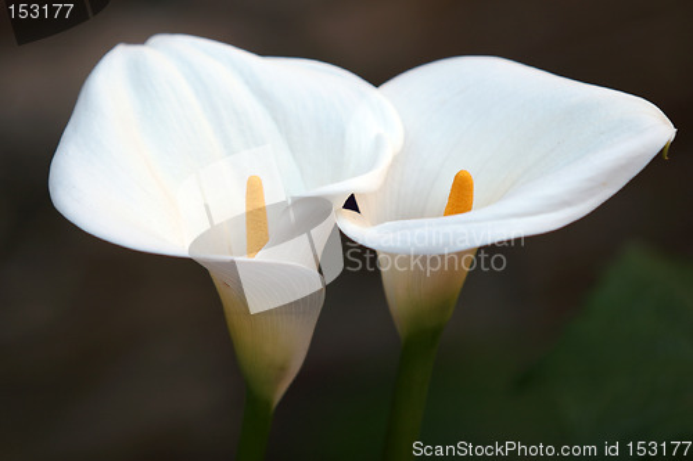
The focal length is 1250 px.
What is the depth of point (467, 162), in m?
0.446
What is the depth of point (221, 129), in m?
0.454
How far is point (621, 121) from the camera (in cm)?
39.3
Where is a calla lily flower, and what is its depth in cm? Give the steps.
Location: (208, 169)
Endpoints: (104, 57), (320, 306)
Size in the image = sqrt((320 - 104)^2 + (306 - 57)^2) = 330 px
Physical size: about 11.7 cm
Distance from the camera = focal length * physical size / size in the image = 1250 * 11.7 / 330 = 44.3 cm
